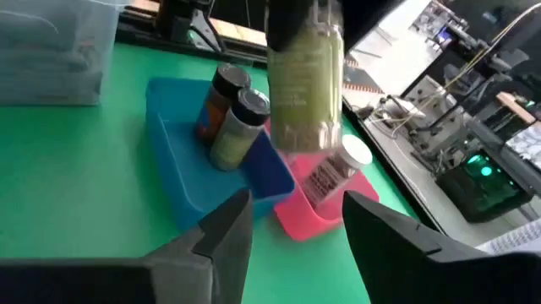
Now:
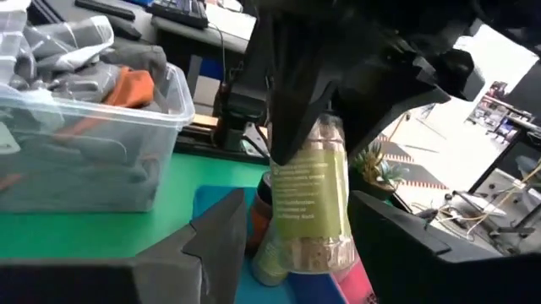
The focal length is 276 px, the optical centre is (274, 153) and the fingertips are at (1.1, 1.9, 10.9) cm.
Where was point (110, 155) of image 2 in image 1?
[38, 36]
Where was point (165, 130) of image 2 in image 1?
[102, 9]
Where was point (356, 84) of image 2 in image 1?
out of view
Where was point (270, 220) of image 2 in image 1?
[227, 111]
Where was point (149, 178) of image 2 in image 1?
[90, 67]
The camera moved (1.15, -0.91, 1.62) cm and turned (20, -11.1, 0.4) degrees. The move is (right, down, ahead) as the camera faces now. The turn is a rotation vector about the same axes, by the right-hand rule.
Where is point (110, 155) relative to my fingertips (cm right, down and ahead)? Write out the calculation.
In image 1: (38, 36)
Lens distortion: small
Without the rotation = (38, 36) rotated by (-20, 11.1, -0.4) degrees = (130, 147)
Shift in x = 130 - 110 = 20 px
Pixels from centre = 130 - 274 = -144 px
Depth = (focal length · move right - pixels from centre · move ahead) / shift = (276 · 1.15 - (-144) · 1.62) / 20 = (317.4 - (-233.28)) / 20 = 550.68 / 20 = 27.5 cm
Right of the camera ≈ -16.5 cm
Down from the camera ≈ 0.3 cm
From the fingertips = (right, down, depth) - fingertips = (-16.5, 0.3, 27.5) - (1.1, 1.9, 10.9) = (-17.6, -1.6, 16.6) cm
Is that point where the fingertips would close? no
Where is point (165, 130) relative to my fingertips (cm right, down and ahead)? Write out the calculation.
In image 1: (102, 9)
Lens distortion: small
Without the rotation = (102, 9) rotated by (-20, 11.1, -0.4) degrees = (181, 124)
Shift in x = 181 - 165 = 16 px
Pixels from centre = 181 - 274 = -93 px
Depth = (focal length · move right - pixels from centre · move ahead) / shift = (276 · 1.15 - (-93) · 1.62) / 16 = (317.4 - (-150.66)) / 16 = 468.06 / 16 = 29.3 cm
Right of the camera = (x - centre x) · depth / focal length = (165 - 274) · 29.3 / 276 = -11.6 cm
Down from the camera = (y - centre y) · depth / focal length = (130 - 153) · 29.3 / 276 = -2.4 cm
From the fingertips = (right, down, depth) - fingertips = (-11.6, -2.4, 29.3) - (1.1, 1.9, 10.9) = (-12.7, -4.3, 18.4) cm
Is that point where the fingertips would close? no
